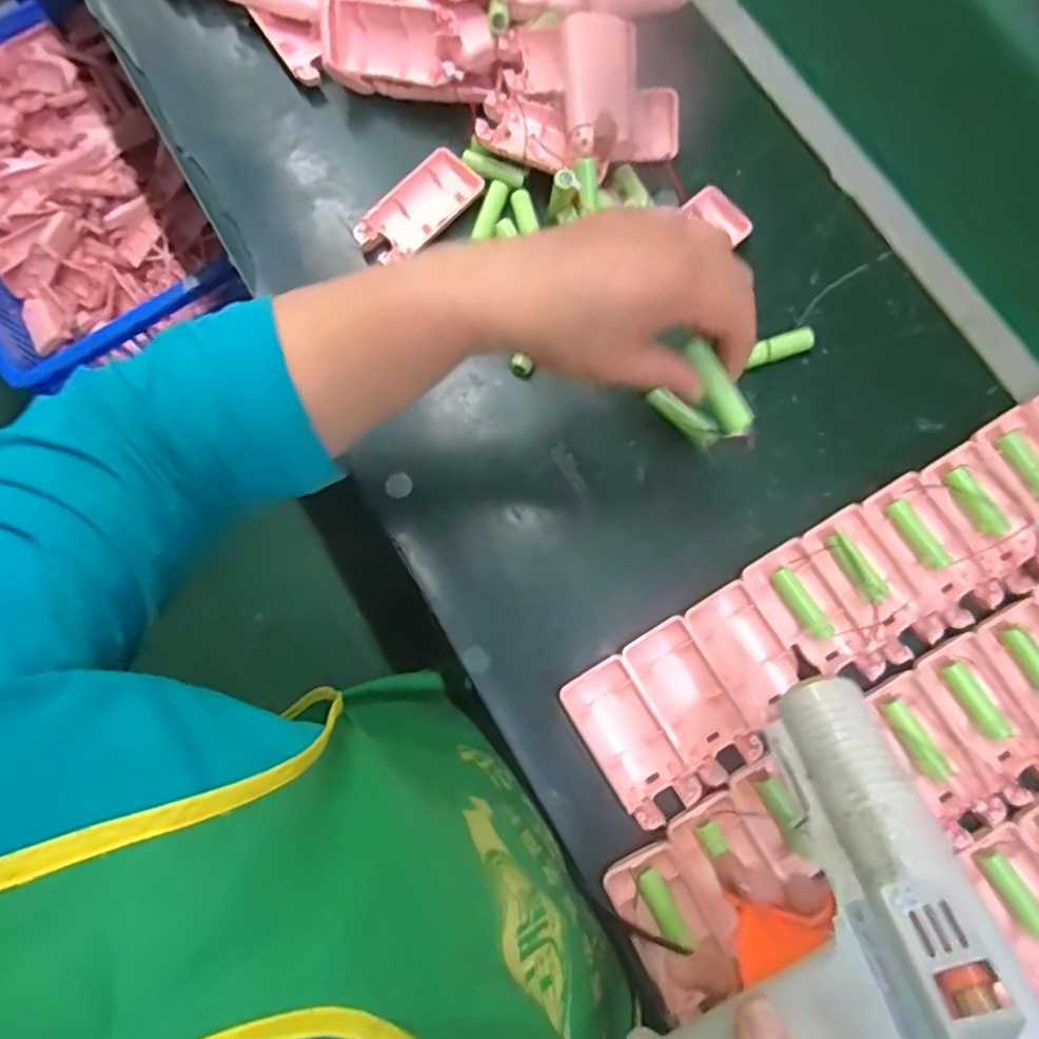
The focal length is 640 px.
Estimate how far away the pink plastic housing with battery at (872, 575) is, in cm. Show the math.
Endpoints: (820, 524), (911, 659)
Real size ≈ 10.1 cm
Apparent size = √((911 − 820)² + (659 − 524)²) = 163 px
Depth = focal length × real size ÷ apparent size = 640 × 10.1 ÷ 163 = 39.7 cm
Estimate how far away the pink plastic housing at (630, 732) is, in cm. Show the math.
Endpoints: (573, 679), (665, 824)
Real size ≈ 10.4 cm
Apparent size = √((665 − 573)² + (824 − 679)²) = 172 px
Depth = focal length × real size ÷ apparent size = 640 × 10.4 ÷ 172 = 38.7 cm
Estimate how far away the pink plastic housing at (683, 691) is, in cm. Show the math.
Endpoints: (635, 640), (724, 780)
Real size ≈ 10.1 cm
Apparent size = √((724 − 635)² + (780 − 640)²) = 166 px
Depth = focal length × real size ÷ apparent size = 640 × 10.1 ÷ 166 = 38.9 cm
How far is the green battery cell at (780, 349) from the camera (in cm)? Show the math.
Endpoints: (748, 358), (815, 336)
Real size ≈ 4.8 cm
Apparent size = √((815 − 748)² + (358 − 336)²) = 71 px
Depth = focal length × real size ÷ apparent size = 640 × 4.8 ÷ 71 = 43.3 cm
